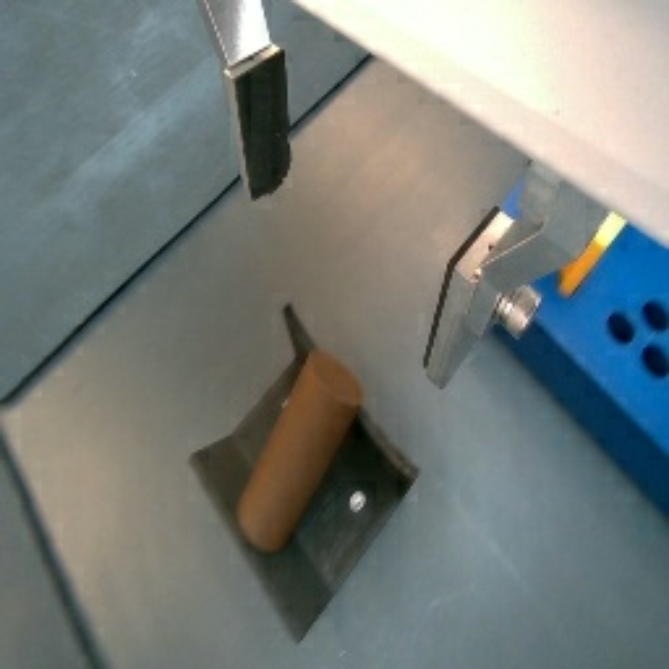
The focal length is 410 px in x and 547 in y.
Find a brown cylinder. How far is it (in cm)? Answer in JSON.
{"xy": [325, 398], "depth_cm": 23.8}
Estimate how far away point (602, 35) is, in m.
0.066
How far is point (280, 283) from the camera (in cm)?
37.1
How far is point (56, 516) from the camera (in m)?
0.322
